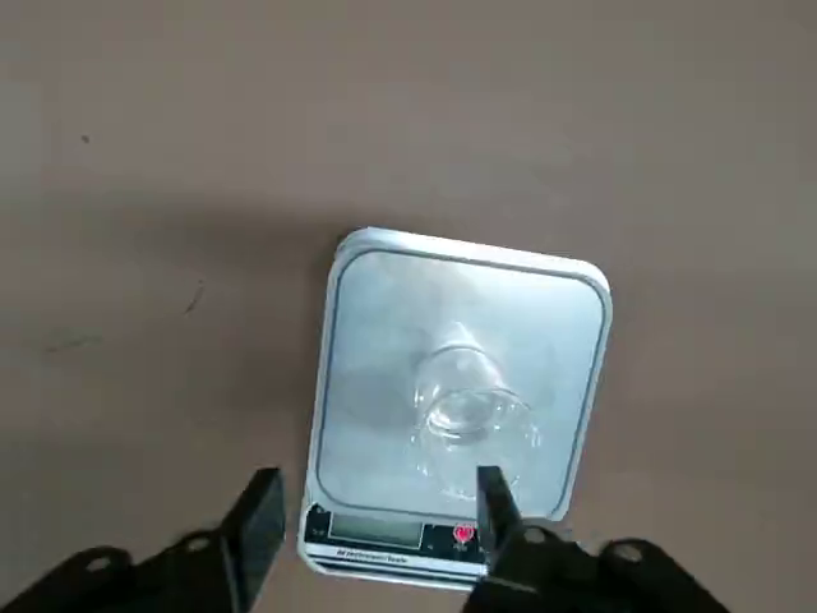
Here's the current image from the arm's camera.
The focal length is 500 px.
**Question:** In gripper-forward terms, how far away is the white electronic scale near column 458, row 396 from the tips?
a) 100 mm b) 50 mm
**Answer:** a) 100 mm

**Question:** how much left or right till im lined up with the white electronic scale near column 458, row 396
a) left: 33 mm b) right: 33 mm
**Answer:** b) right: 33 mm

